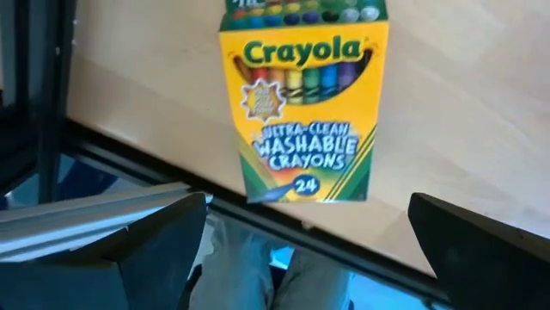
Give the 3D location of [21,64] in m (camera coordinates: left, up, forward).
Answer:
(0.134, 0.049, 0.144)

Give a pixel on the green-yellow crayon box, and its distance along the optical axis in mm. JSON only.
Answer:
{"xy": [300, 102], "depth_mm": 135}

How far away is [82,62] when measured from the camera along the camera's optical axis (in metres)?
0.160

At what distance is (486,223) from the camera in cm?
7.6

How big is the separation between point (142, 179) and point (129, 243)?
146 millimetres

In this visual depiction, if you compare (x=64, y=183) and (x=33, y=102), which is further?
(x=64, y=183)

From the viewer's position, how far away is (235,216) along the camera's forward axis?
0.216 metres

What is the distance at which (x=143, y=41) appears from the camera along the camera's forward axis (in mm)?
151

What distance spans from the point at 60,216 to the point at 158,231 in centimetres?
10.8

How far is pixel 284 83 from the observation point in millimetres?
130

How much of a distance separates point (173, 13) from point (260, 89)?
0.207 feet

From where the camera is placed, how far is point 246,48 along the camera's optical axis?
4.84 inches

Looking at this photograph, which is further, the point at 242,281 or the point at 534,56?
the point at 242,281

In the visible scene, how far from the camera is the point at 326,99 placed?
0.133 m

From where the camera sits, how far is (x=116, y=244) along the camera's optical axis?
6.5 cm

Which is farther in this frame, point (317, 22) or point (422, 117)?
point (422, 117)

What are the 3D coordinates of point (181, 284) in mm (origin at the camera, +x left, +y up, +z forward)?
(31, -41, 89)

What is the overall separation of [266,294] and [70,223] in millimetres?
630
